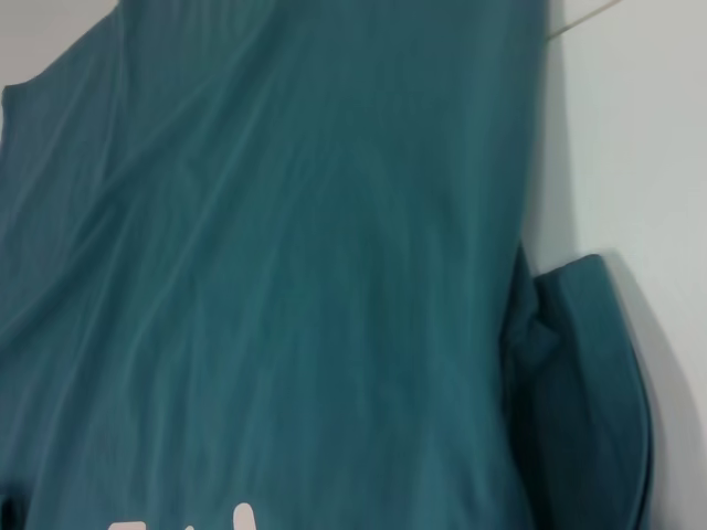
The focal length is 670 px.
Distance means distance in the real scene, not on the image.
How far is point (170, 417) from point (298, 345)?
0.280 ft

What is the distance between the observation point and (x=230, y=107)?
41.7 cm

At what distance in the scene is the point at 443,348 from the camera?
256 mm

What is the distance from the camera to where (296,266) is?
1.080 ft

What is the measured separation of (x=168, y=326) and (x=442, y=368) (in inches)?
7.12

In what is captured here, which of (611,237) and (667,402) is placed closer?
(667,402)

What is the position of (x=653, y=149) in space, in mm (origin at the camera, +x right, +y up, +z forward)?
(106, 43, 243)

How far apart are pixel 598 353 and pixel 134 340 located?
0.261m

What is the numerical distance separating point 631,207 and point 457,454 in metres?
0.107

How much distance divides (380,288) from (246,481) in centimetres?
10.3

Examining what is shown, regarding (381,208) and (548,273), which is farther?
(381,208)

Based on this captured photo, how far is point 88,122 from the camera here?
0.534 m

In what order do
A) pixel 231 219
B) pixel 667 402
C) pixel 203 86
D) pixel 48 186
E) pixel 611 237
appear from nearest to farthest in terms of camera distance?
1. pixel 667 402
2. pixel 611 237
3. pixel 231 219
4. pixel 203 86
5. pixel 48 186

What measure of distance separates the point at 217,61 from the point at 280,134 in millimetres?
107

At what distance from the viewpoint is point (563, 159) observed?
26.3 cm

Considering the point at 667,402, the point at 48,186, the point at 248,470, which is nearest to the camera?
the point at 667,402

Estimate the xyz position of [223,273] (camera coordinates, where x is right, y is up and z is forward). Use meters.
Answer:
(-0.073, -0.003, 0.361)

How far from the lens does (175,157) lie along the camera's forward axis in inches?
17.13

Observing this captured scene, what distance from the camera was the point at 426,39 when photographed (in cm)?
33.7

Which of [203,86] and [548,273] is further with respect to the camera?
[203,86]

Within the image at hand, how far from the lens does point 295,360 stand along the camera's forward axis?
12.03 inches

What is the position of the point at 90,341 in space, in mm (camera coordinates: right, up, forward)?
(-162, -44, 406)

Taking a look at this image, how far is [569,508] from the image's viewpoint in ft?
0.690
